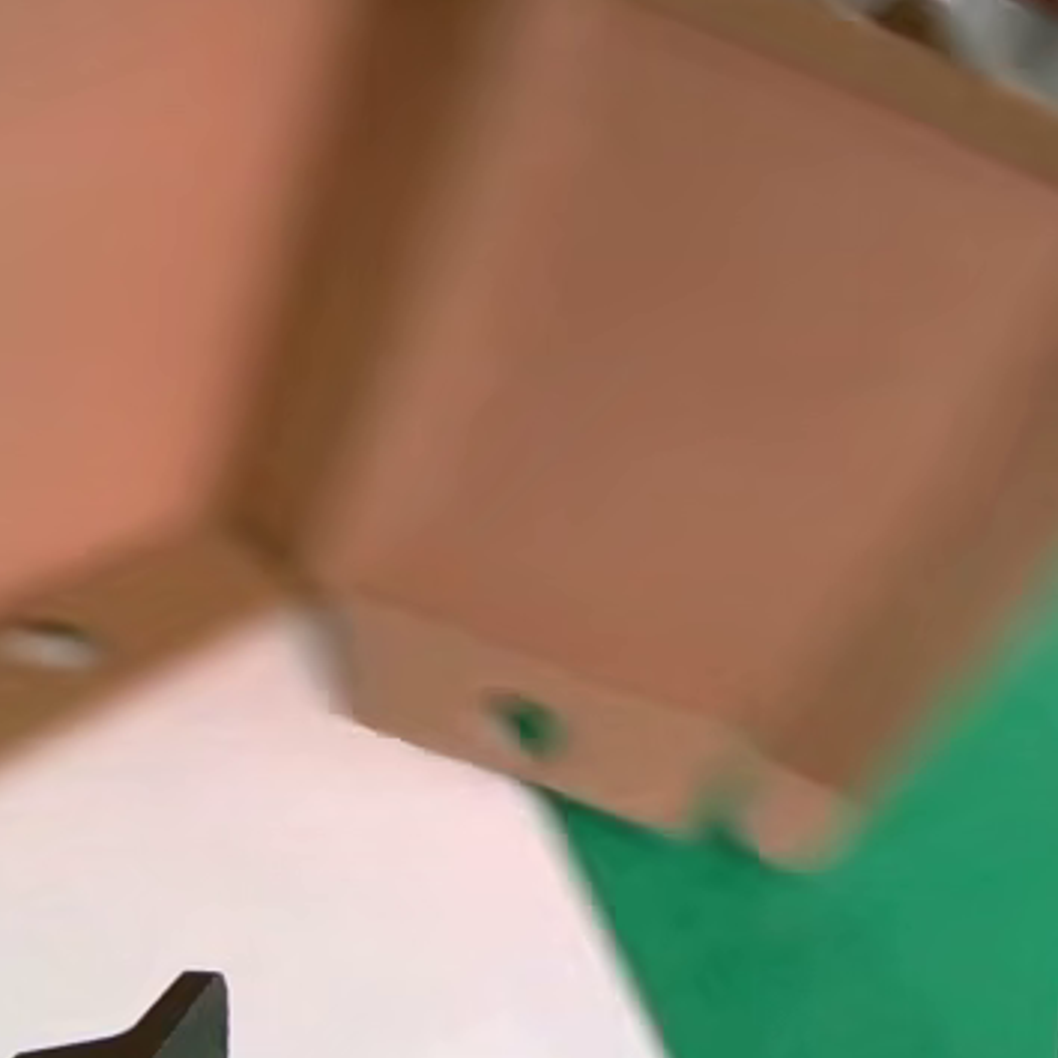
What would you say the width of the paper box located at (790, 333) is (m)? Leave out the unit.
0.212
